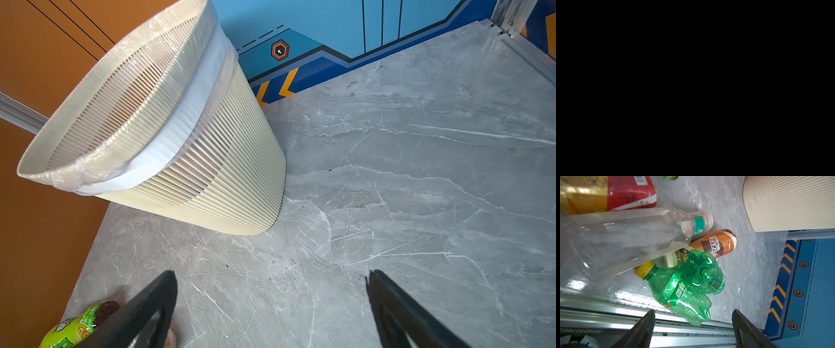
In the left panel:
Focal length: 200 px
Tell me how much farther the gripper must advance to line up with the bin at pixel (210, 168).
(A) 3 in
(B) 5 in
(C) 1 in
B
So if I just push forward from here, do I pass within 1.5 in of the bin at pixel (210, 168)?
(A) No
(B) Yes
A
